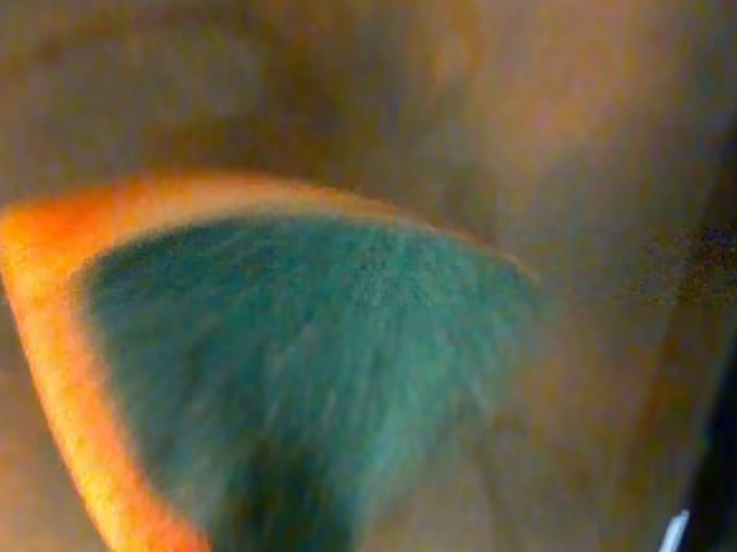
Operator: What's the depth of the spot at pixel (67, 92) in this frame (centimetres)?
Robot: Approximately 12.3 cm.
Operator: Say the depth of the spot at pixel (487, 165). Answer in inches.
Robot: Approximately 5.1 in.
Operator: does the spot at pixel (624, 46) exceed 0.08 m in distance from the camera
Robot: Yes.
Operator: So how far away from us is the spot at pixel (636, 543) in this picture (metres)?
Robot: Approximately 0.150 m.
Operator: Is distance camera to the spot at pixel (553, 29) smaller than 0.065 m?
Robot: No.
